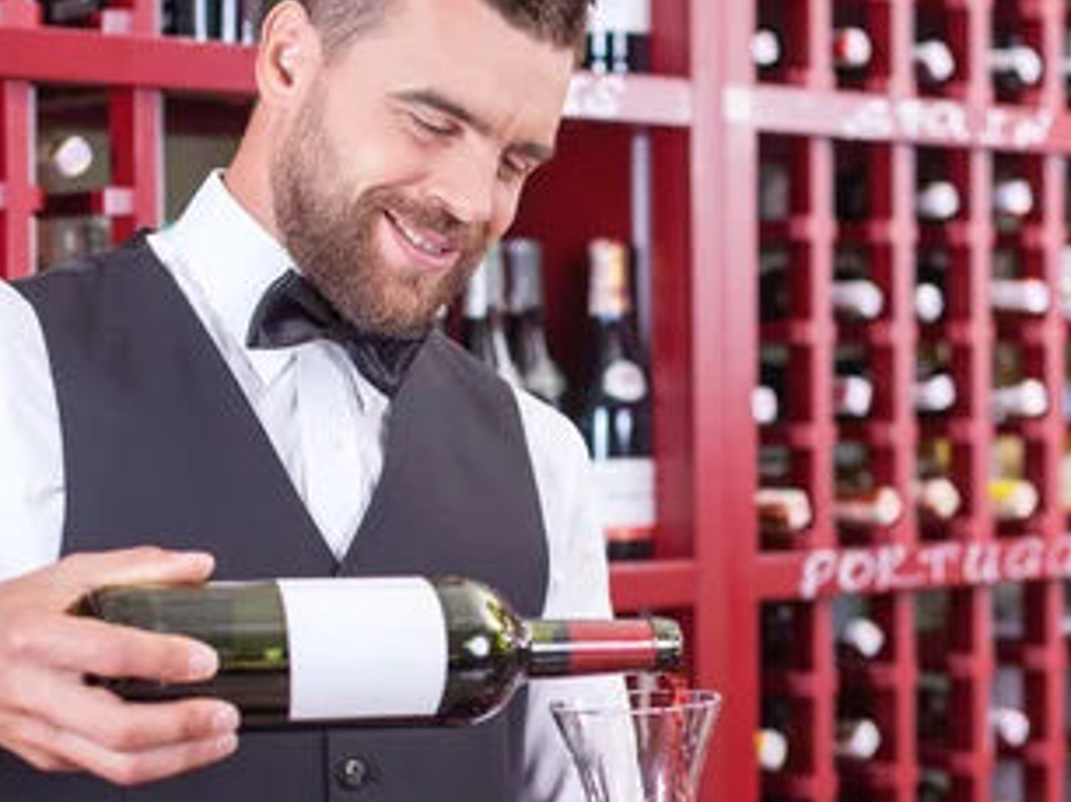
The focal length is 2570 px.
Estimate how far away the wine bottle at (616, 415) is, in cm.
292.0
